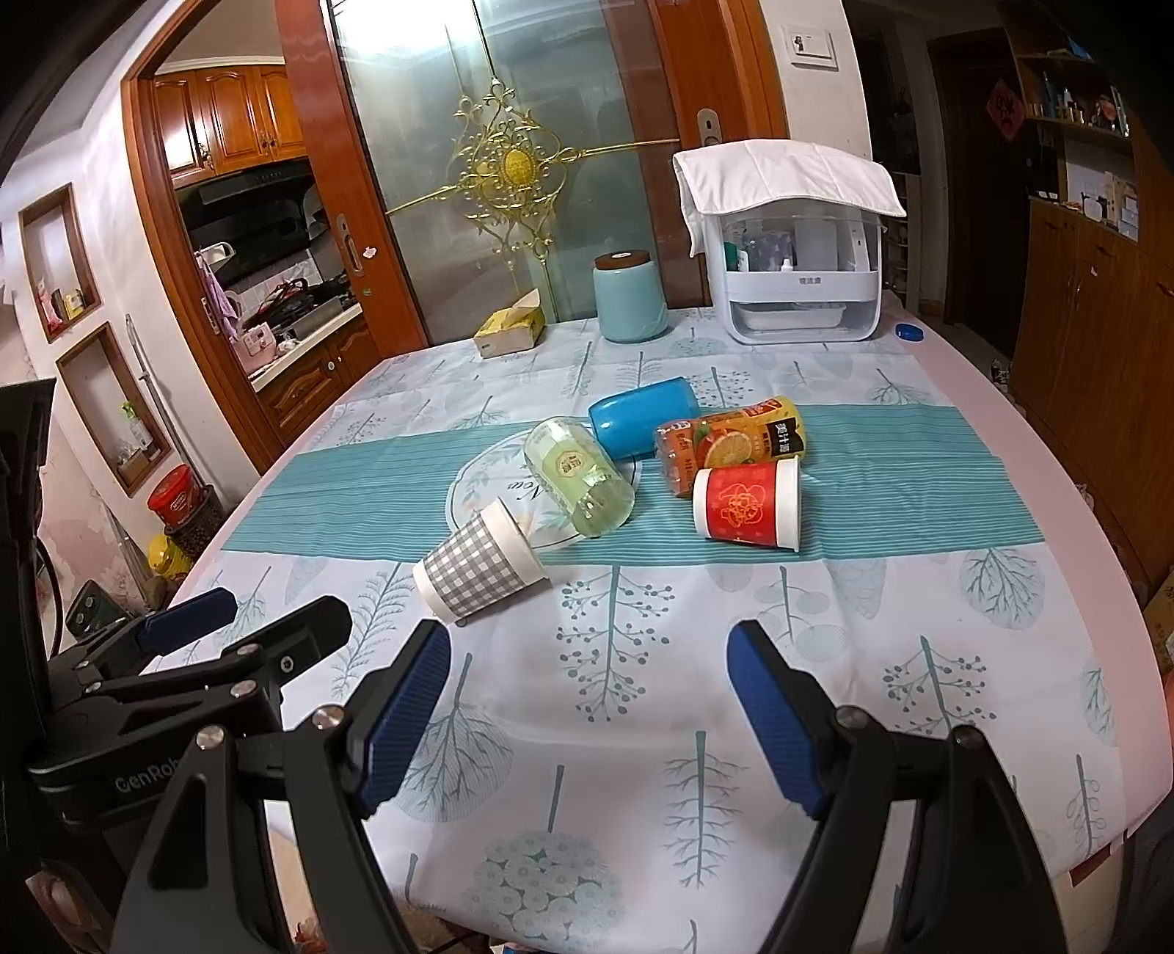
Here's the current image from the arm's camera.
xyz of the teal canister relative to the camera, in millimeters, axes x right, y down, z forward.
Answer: (62, -311, 626)
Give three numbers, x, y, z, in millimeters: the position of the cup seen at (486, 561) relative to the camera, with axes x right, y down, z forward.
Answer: (-70, 38, 304)
